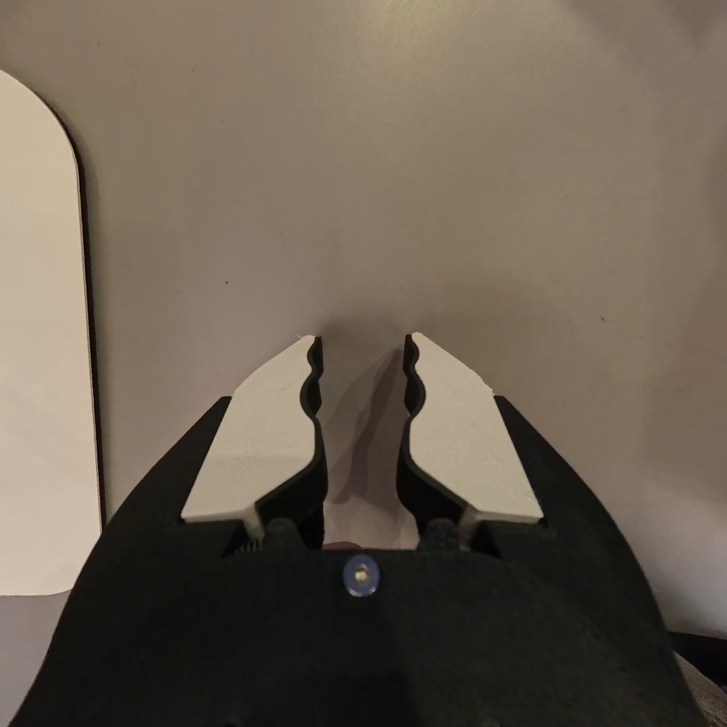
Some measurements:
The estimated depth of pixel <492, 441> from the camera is 77 millimeters.
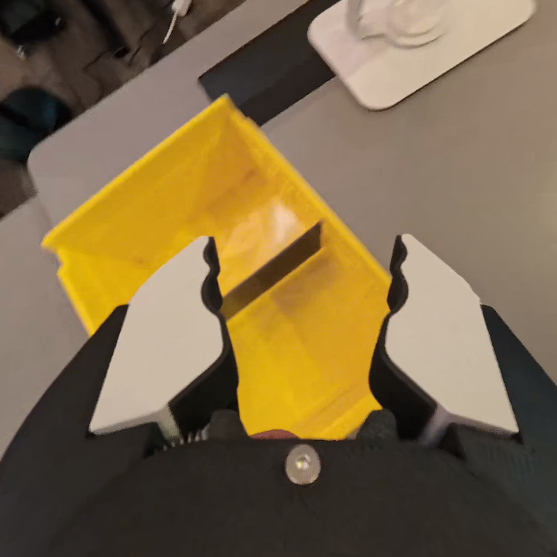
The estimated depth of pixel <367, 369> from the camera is 295 millimeters.
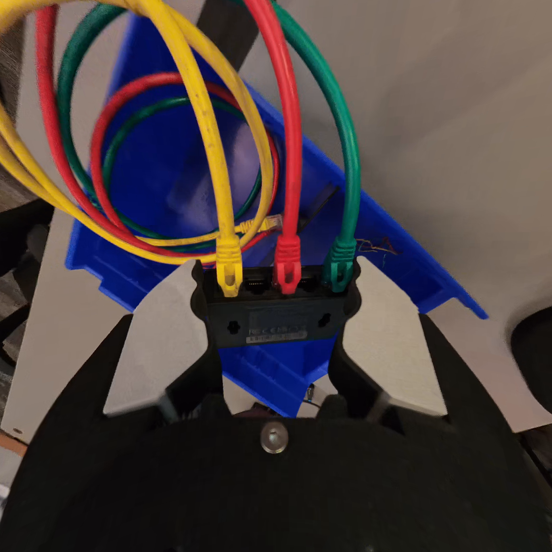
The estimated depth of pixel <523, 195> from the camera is 207 millimeters.
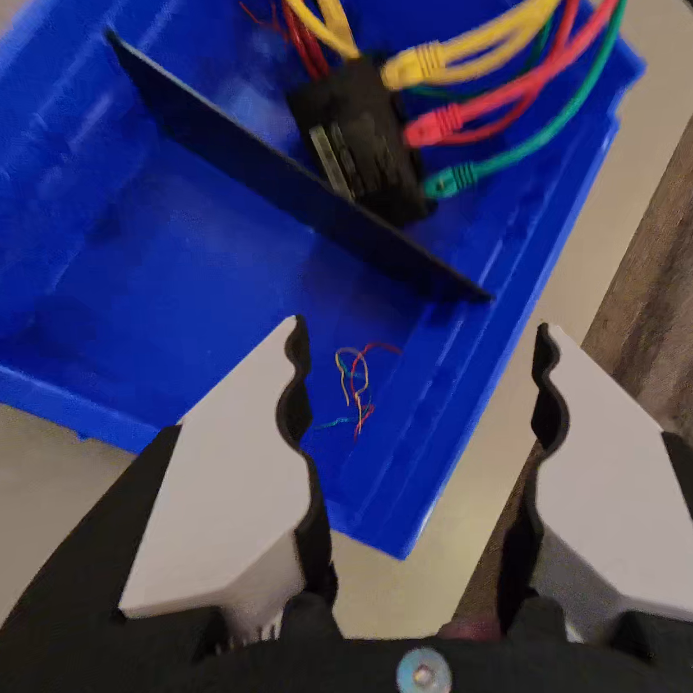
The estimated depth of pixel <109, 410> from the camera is 225 millimeters.
